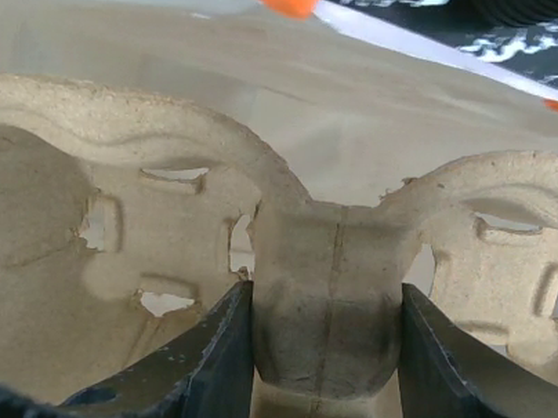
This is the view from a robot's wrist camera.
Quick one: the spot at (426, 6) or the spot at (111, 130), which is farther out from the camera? the spot at (426, 6)
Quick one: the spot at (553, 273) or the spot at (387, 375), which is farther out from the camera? the spot at (553, 273)
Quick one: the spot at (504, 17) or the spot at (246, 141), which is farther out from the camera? the spot at (504, 17)
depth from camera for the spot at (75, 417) 1.7 in
